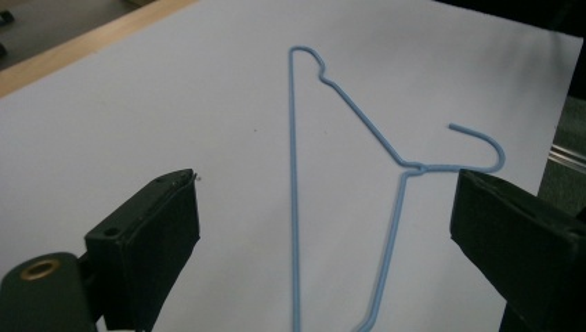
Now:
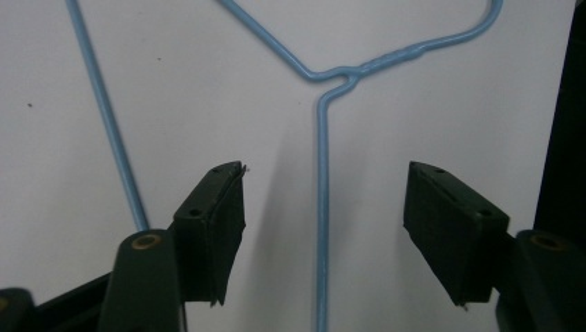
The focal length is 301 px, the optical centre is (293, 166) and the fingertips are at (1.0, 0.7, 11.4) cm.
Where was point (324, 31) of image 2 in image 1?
[412, 145]
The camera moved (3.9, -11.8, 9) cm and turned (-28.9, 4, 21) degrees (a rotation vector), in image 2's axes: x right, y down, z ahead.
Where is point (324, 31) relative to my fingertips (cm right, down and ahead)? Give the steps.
Same point in image 1: (412, 145)
Lens distortion: small
Without the rotation = (412, 145) rotated by (28.9, -4, -21) degrees = (362, -72)
Disparity in y = -72 - 31 = -103 px
Pixels from centre = -72 - 166 = -238 px
Depth = (focal length × move down - pixels from centre × move ahead) / disparity = (301 × (-11.8) - (-238) × 9) / (-103) = (-3551.8 - (-2142)) / (-103) = -1409.8 / (-103) = 13.7 cm
Right of the camera = (x - centre x) × depth / focal length = (324 - 293) × 13.7 / 301 = 1.4 cm
Down from the camera = (y - centre y) × depth / focal length = (31 - 166) × 13.7 / 301 = -6.1 cm
From the fingertips = (right, down, depth) - fingertips = (1.4, -6.1, 13.7) - (1.0, 0.7, 11.4) = (0.4, -6.8, 2.3) cm
Is that point where the fingertips would close? no
